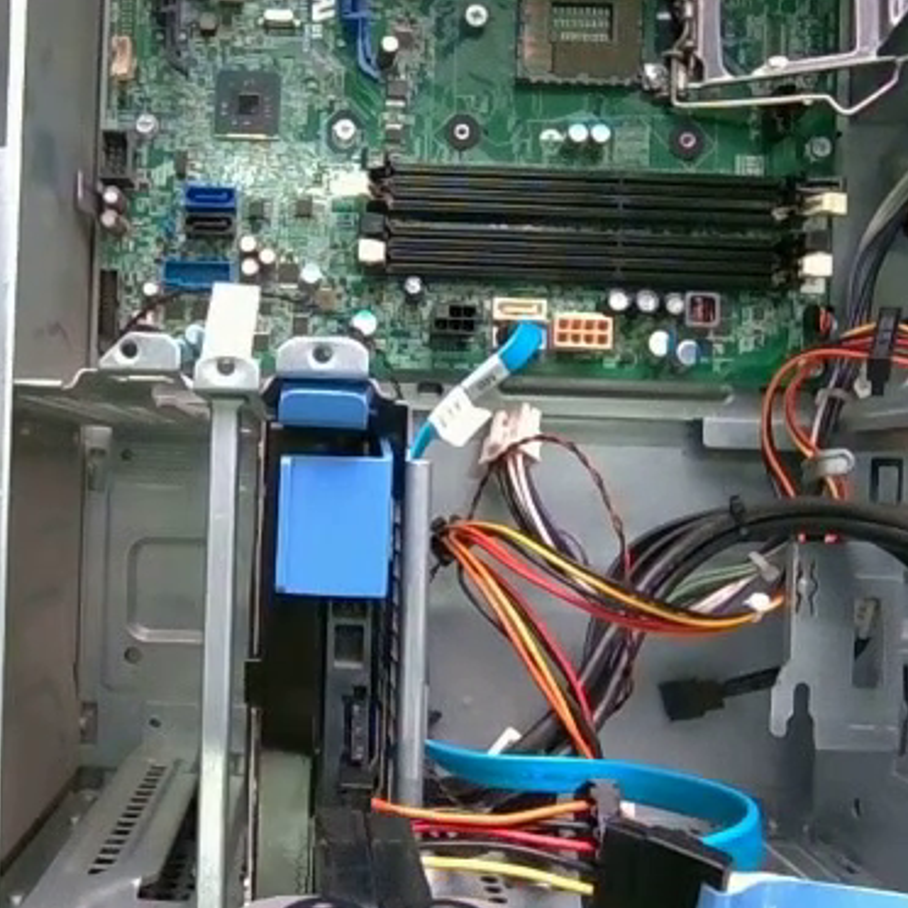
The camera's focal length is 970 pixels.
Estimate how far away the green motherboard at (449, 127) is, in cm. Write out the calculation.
Actual size: about 24.4 cm
Endpoints: (103, 122), (835, 134)
Size in pixels = sqrt((835 - 103)^2 + (134 - 122)^2) = 732 px
Distance = focal length * actual size / size in pixels = 970 * 24.4 / 732 = 32.3 cm
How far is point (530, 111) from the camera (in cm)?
32.1
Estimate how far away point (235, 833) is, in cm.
18.7
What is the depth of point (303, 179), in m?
0.321
